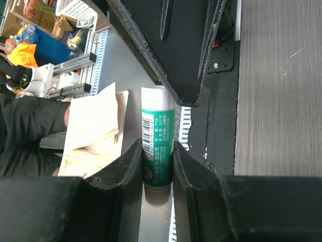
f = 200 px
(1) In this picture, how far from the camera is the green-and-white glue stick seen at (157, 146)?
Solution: 112 millimetres.
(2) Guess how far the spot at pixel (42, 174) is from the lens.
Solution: 781 millimetres.
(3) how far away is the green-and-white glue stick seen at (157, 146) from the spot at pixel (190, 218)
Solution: 55 millimetres.
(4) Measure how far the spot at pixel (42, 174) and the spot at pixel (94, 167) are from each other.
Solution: 371 millimetres.
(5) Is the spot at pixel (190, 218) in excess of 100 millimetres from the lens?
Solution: No.
